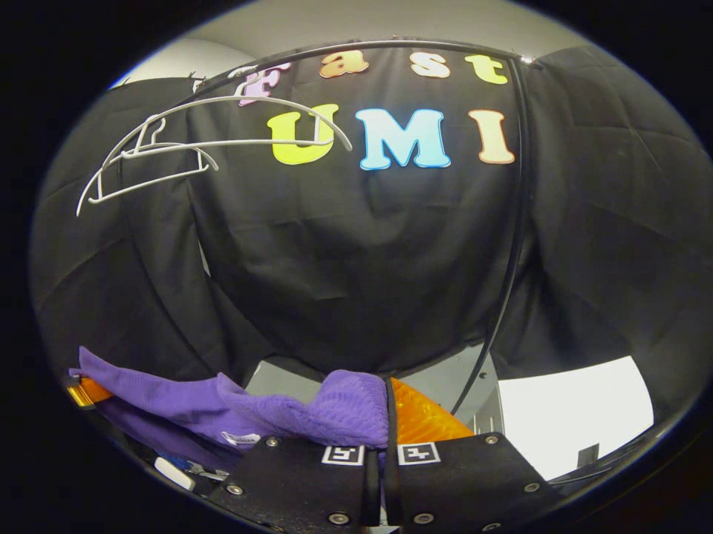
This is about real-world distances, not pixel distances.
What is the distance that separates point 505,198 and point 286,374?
153.8cm

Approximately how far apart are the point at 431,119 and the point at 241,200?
942mm

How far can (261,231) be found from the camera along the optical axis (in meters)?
1.058

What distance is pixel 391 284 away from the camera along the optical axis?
104.5 cm

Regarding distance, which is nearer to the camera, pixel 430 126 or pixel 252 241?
pixel 430 126

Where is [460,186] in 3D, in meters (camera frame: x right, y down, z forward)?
(0.417, -0.378, 0.856)

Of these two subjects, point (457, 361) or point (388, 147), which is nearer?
point (388, 147)

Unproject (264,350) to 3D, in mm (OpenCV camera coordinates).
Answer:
(-594, 585, 1338)

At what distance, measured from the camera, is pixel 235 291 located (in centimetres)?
119.9

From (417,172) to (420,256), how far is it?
40.5cm

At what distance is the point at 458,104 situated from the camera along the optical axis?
2.315ft

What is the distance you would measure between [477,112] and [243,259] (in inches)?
52.84

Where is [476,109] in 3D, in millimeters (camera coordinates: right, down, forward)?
(477, -769, 697)

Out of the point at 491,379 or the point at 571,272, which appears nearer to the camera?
the point at 571,272

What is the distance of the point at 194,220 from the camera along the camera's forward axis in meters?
1.087

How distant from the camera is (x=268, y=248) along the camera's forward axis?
1.080m

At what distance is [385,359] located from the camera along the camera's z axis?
1238 mm

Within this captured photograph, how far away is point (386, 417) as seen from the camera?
0.094 m

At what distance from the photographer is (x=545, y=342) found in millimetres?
766

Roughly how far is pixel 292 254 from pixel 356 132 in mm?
671

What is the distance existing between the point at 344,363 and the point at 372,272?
2.208 ft
